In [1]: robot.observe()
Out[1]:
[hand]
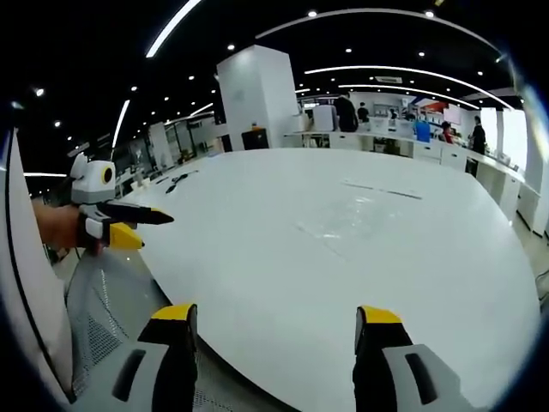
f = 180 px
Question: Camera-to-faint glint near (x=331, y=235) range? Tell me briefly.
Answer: Estimated at 36.0 centimetres.

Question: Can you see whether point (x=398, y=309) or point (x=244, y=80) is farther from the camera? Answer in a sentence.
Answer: It's point (x=244, y=80).

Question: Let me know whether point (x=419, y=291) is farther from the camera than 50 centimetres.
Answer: No.

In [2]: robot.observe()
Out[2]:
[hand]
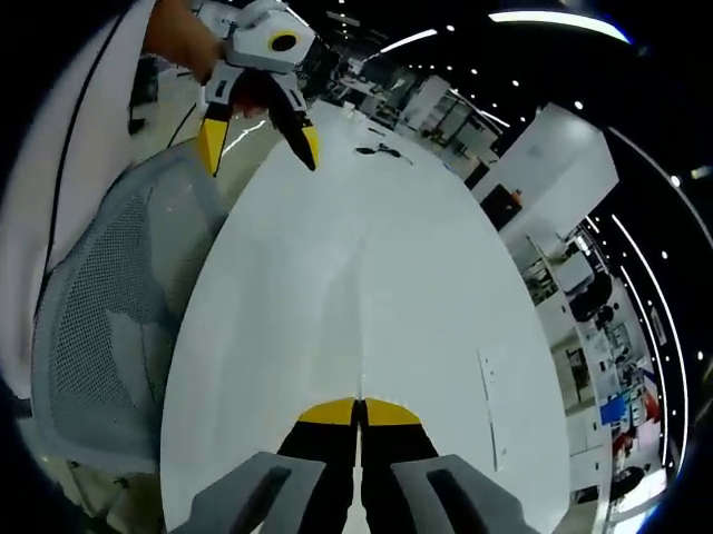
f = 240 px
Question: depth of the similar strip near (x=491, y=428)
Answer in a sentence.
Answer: It's 38.0 centimetres away.

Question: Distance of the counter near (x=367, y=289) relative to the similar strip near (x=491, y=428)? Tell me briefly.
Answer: Just about 40.9 centimetres.

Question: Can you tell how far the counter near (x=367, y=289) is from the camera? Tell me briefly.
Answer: Estimated at 43.7 centimetres.

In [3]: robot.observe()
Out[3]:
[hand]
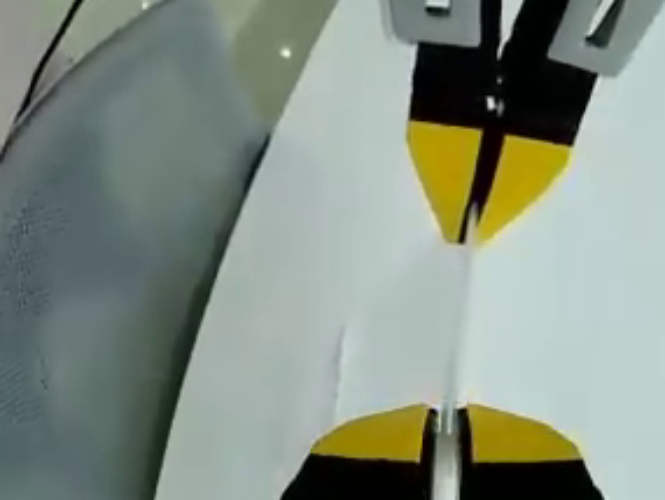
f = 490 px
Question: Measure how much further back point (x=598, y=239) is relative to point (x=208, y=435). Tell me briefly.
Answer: Approximately 12.5 centimetres.

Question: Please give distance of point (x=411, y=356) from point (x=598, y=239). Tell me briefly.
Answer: Roughly 24.6 centimetres.

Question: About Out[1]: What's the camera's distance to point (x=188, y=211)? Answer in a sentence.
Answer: It's 58.1 centimetres away.

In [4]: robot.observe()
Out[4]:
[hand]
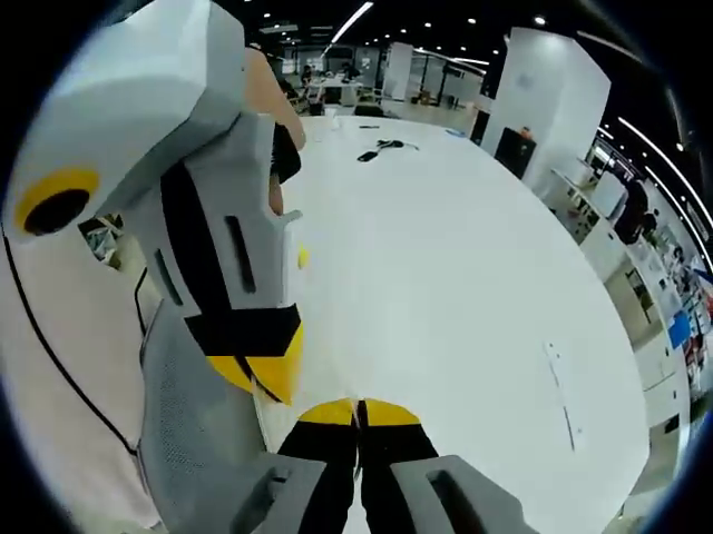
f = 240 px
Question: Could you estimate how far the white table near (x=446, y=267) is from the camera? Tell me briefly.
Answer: 51.0 centimetres or so.

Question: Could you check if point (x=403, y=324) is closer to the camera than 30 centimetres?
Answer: No.

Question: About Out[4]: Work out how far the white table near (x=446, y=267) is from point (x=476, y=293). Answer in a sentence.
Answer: It's about 9.2 centimetres.

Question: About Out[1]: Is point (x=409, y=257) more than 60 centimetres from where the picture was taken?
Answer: No.

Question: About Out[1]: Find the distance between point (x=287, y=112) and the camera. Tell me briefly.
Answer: Depth: 298.4 centimetres.

